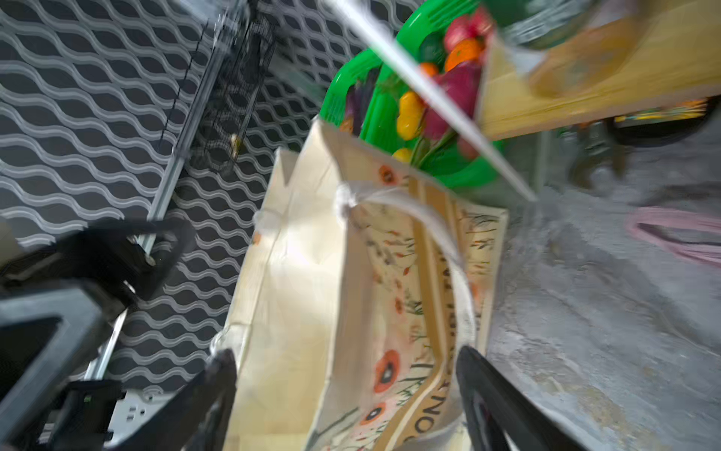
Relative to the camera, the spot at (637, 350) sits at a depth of 234 mm.
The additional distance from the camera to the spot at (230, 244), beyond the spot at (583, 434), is 487 mm.
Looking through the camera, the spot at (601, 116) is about 183 mm away.
